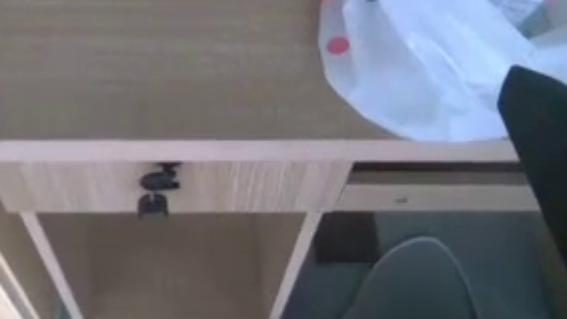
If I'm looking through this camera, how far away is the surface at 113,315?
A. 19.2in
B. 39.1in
B.
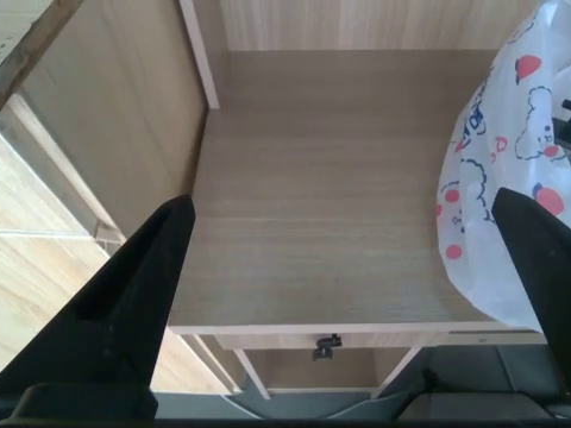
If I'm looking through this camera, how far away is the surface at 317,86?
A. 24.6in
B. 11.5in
A.
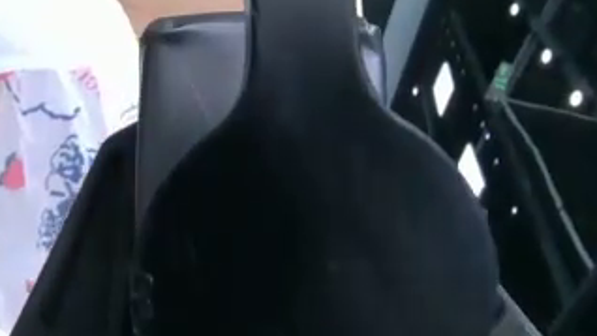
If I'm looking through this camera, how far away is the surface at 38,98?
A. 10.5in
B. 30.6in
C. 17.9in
C.
